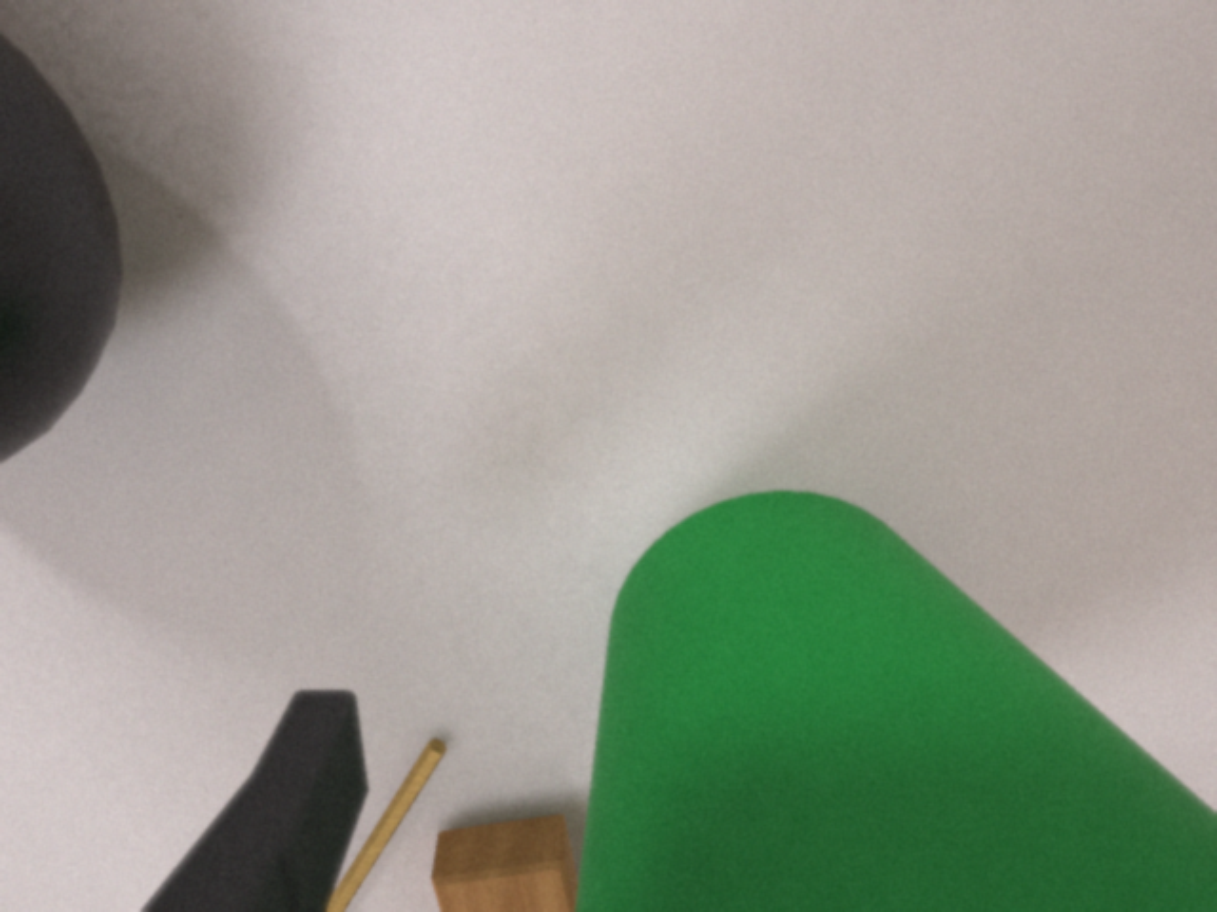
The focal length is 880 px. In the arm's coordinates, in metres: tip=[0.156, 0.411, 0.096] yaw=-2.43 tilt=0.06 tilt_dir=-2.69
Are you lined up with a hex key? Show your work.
Hex key: pixel (386, 825)
Spot straight below the gripper: (597, 552)
Gap right in the picture ~ -0.043 m
Gap up in the picture ~ -0.059 m
Picture right, in the arm's axes = (cos(yaw), sin(yaw)) = (cos(-2.43), sin(-2.43)) = (-0.757, -0.653)
Picture up, in the arm's axes = (-sin(yaw), cos(yaw)) = (0.653, -0.757)
Move = gap right * picture right + gap up * picture up = -0.043 * (-0.757, -0.653) + (-0.059) * (0.653, -0.757) = (-0.006, 0.073) m
Target = tip + move = (0.156, 0.411) + (-0.006, 0.073) = (0.150, 0.484) m
Distance to move = sqrt((-0.006)**2 + 0.073**2) = 0.073 m
Lined up (within 0.02 m)? 0.073 >= 0.02, so no
